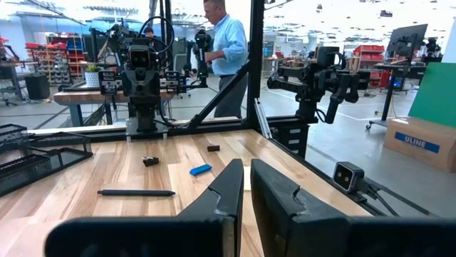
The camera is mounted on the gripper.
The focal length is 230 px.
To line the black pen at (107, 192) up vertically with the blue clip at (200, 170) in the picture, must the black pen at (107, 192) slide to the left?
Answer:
No
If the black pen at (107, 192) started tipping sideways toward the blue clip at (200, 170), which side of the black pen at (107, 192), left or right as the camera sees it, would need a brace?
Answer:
Right
